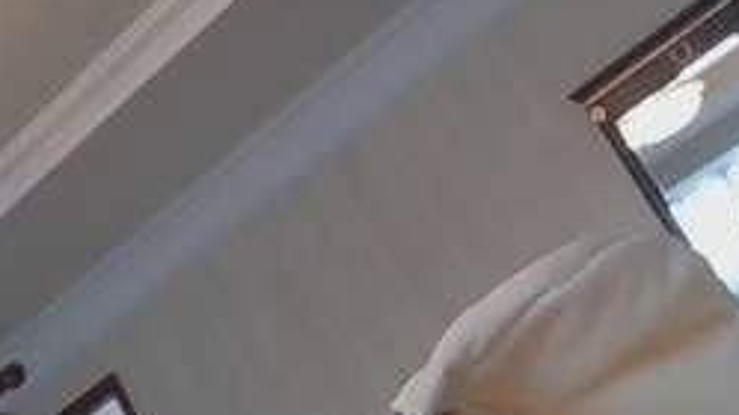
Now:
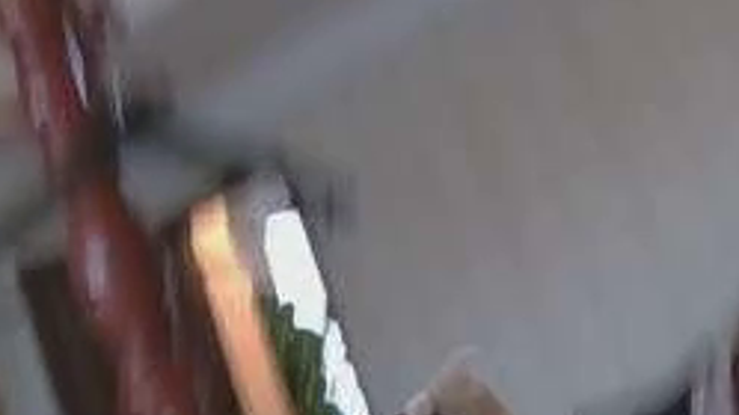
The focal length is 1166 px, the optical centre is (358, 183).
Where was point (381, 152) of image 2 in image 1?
[213, 350]
